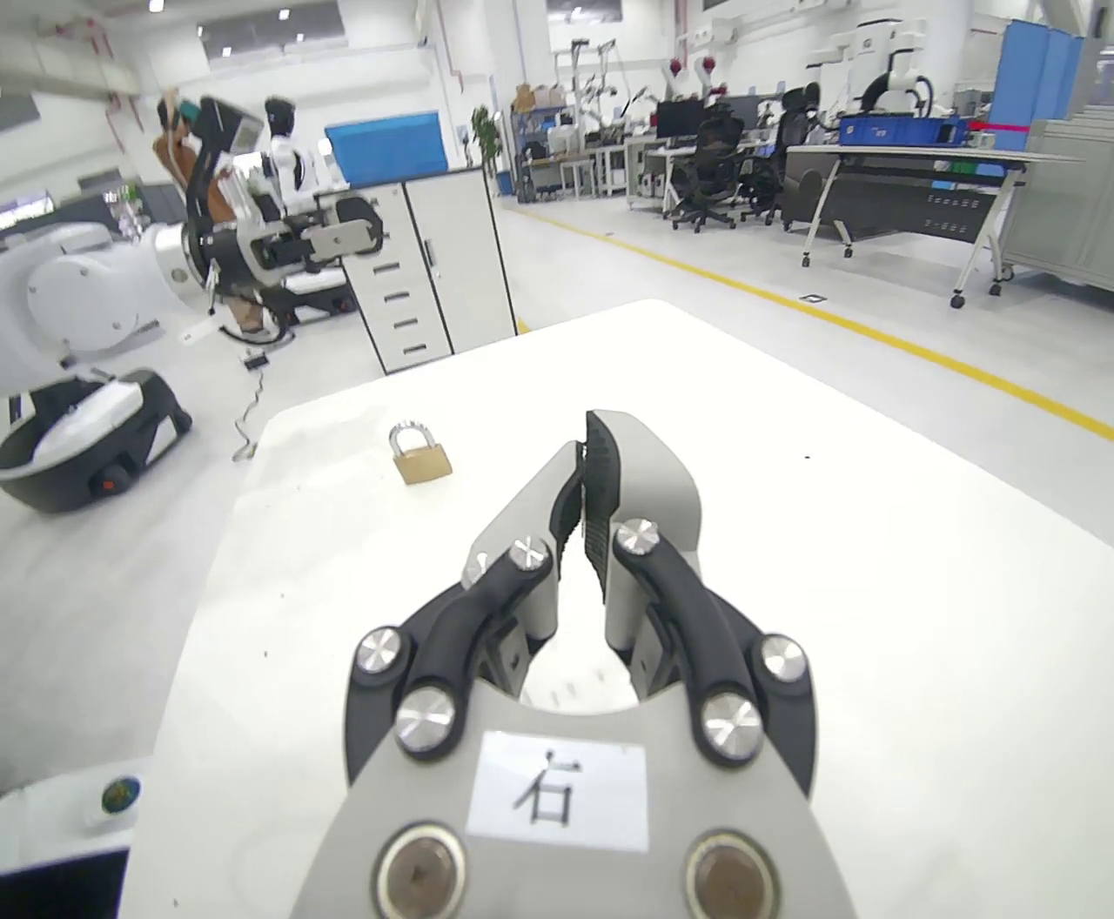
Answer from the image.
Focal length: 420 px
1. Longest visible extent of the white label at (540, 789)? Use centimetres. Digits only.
2.1
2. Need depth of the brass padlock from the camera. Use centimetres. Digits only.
38.1
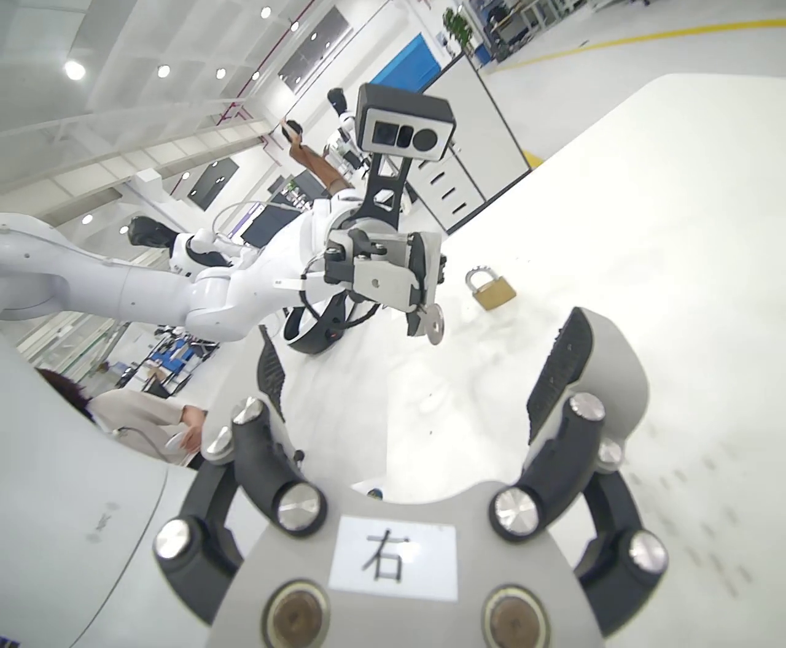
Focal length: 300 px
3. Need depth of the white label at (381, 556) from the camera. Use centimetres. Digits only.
5.0
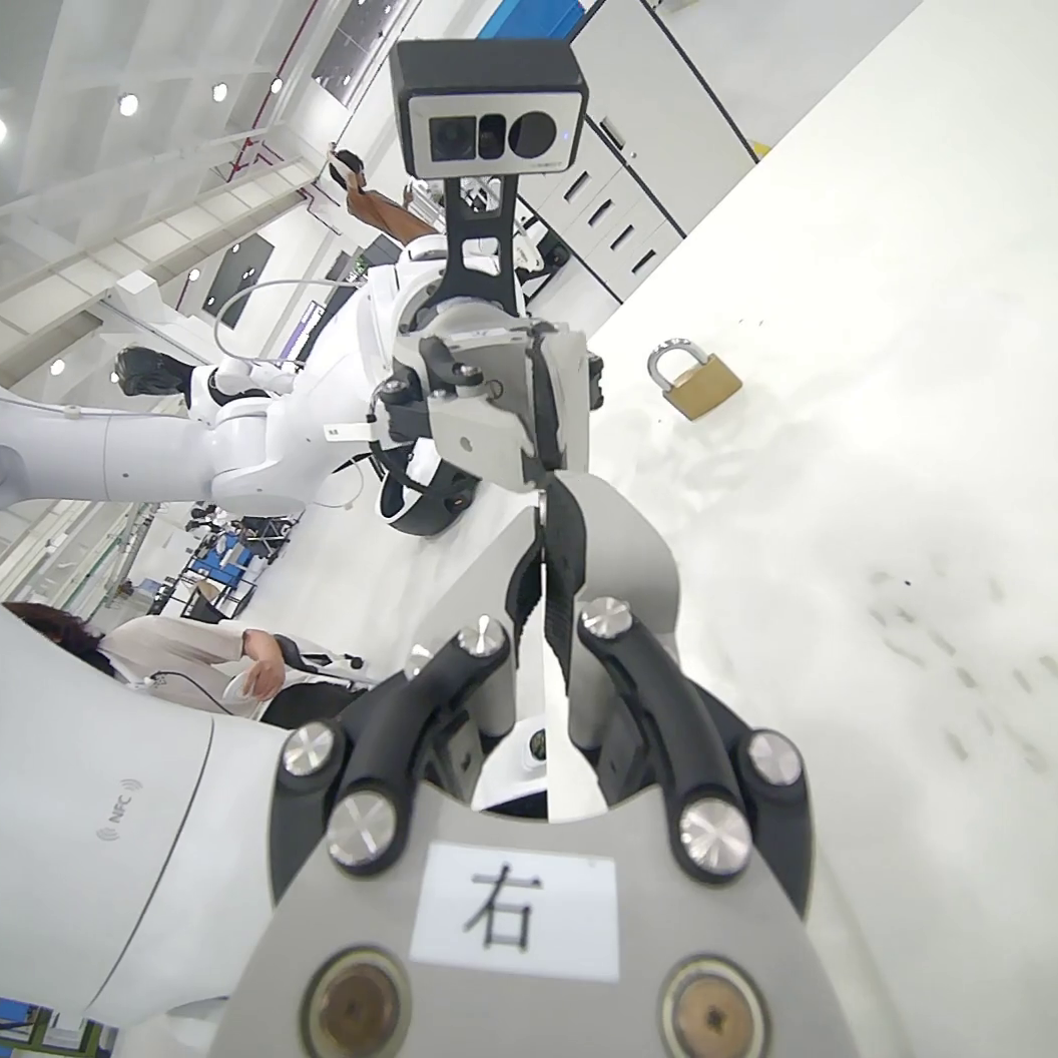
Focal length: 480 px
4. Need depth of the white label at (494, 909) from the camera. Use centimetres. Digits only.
5.0
